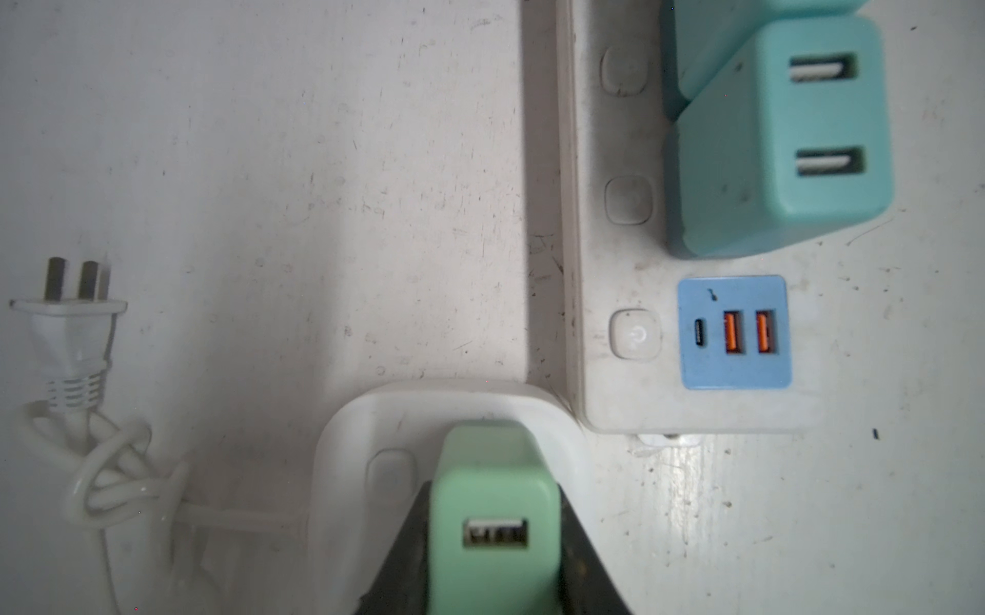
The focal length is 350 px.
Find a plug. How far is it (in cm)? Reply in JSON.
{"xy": [493, 479], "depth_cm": 7.0}
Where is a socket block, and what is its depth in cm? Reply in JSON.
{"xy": [352, 426], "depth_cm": 11.8}
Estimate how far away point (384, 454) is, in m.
0.115
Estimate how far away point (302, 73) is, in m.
0.159
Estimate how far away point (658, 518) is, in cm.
13.9
